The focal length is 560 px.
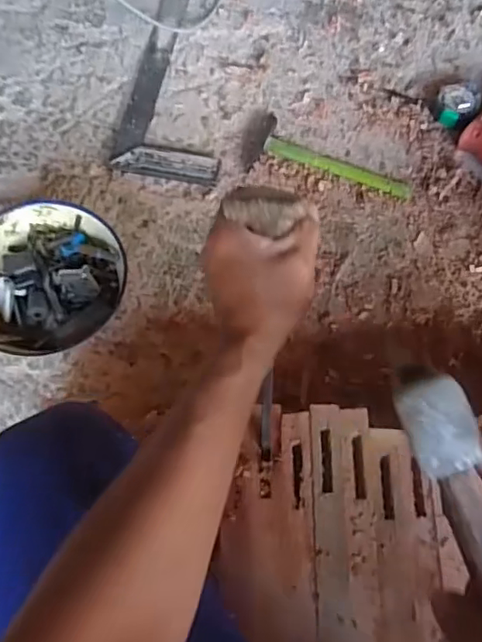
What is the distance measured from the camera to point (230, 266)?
1.307ft

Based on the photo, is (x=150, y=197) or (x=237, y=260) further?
(x=150, y=197)

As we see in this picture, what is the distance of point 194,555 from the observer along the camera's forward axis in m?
0.335

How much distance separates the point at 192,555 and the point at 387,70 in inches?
30.17

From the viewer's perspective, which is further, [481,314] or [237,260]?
[481,314]

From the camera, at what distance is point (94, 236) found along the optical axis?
2.285 ft

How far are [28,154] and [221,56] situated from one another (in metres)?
0.323

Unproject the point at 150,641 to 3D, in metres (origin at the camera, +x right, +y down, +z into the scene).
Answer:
(-0.045, 0.163, 0.300)

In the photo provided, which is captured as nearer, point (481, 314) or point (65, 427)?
point (65, 427)

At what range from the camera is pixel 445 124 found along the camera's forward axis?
2.553ft

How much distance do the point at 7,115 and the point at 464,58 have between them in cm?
70.0

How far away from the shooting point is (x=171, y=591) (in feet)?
1.042

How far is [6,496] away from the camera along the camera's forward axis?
16.52 inches

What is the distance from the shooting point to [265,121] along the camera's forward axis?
81.5 centimetres

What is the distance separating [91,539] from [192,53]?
29.99 inches

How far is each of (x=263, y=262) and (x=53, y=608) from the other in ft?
0.771

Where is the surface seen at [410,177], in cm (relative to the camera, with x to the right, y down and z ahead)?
(24.2, -20.5, 76.6)

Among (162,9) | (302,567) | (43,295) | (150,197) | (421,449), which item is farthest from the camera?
(162,9)

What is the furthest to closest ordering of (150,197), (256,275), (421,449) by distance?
1. (150,197)
2. (256,275)
3. (421,449)

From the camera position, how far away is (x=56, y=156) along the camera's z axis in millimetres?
813

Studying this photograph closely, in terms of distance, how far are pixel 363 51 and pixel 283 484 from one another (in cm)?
67.3

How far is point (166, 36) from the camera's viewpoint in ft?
2.837

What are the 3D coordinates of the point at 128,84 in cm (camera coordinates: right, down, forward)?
(-16.8, -35.9, 84.3)
